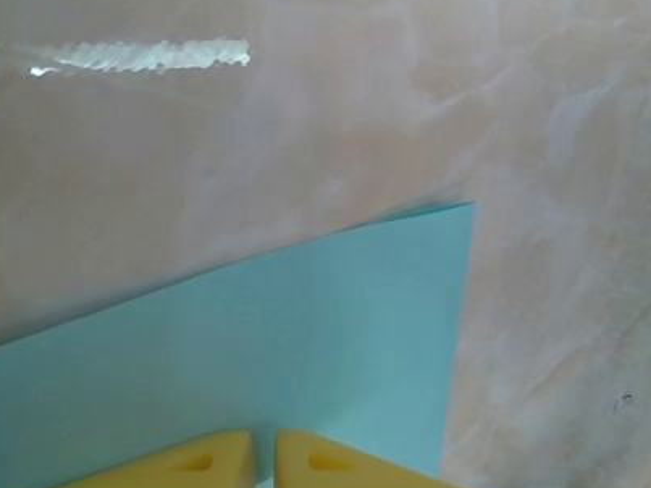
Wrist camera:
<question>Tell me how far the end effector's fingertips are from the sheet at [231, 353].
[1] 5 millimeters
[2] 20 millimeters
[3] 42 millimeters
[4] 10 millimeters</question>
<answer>2</answer>
